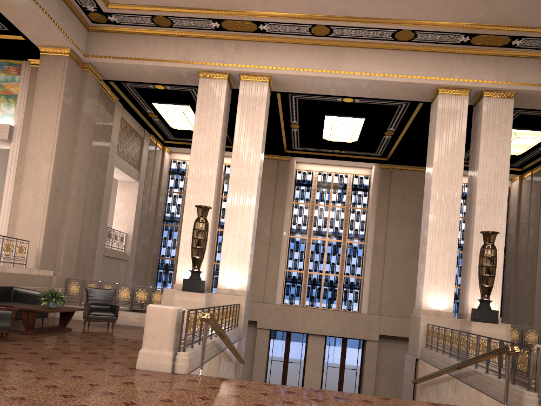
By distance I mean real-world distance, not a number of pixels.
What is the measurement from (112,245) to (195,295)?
312 inches

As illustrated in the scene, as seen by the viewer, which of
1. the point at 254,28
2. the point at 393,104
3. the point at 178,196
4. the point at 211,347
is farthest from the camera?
the point at 178,196

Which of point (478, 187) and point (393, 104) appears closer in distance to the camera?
point (478, 187)

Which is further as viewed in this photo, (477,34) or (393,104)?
(393,104)

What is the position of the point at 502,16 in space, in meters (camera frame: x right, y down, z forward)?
(4.84, -3.85, 10.44)

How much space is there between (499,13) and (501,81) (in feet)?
5.45

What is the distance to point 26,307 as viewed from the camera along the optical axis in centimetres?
792

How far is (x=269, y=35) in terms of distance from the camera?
11.9 metres

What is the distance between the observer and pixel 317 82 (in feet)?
39.7

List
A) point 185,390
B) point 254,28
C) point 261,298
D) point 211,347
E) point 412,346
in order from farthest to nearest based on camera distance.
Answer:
point 261,298
point 254,28
point 412,346
point 211,347
point 185,390

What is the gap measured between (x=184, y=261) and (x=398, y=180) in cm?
992

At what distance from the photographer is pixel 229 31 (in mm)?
11948

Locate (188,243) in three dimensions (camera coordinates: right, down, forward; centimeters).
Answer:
(-197, 96, 1138)

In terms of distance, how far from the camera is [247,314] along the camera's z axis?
11.4 m

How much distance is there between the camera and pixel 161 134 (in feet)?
59.2

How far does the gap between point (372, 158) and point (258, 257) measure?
564cm

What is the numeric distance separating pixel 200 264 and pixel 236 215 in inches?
74.3

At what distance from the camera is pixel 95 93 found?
1284cm

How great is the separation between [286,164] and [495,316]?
10790mm

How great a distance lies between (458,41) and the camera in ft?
37.2

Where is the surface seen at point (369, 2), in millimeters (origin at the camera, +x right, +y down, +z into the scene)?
(2069, -4139, 10451)

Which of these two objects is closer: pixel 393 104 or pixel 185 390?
pixel 185 390

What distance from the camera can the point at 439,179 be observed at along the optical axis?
11265 millimetres
